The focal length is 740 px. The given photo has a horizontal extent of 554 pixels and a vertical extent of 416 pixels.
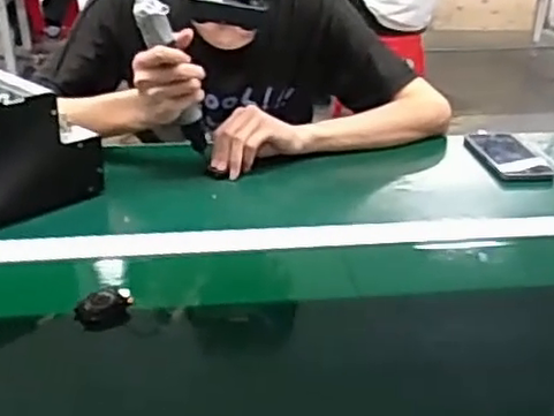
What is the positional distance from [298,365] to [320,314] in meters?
0.12

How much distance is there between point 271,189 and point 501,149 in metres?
0.36

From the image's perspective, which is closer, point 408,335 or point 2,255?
point 2,255

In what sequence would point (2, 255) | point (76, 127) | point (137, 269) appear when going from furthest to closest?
point (137, 269) → point (76, 127) → point (2, 255)

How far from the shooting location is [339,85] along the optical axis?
1.23 metres

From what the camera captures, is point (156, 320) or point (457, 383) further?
point (457, 383)

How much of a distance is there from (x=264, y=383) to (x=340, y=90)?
55.0cm

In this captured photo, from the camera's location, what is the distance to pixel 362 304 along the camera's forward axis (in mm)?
1235

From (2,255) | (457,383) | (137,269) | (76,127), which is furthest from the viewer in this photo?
(457,383)

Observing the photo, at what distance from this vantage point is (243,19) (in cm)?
90.1

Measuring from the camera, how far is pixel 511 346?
109.6 cm

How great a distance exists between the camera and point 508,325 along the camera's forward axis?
110.1cm

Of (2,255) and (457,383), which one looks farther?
(457,383)

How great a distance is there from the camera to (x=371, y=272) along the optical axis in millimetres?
1174

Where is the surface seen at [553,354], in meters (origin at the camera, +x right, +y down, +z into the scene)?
(0.396, 0.209, 1.045)

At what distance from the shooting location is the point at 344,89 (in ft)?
4.03

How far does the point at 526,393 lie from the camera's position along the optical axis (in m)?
1.08

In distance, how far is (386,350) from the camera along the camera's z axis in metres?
1.23

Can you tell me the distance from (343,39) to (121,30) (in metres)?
0.35

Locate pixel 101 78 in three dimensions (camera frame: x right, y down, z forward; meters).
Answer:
(-0.278, -0.205, 1.178)

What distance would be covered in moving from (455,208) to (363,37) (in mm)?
339

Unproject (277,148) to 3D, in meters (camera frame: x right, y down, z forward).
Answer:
(0.000, -0.083, 1.025)

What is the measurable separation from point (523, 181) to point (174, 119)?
0.49m
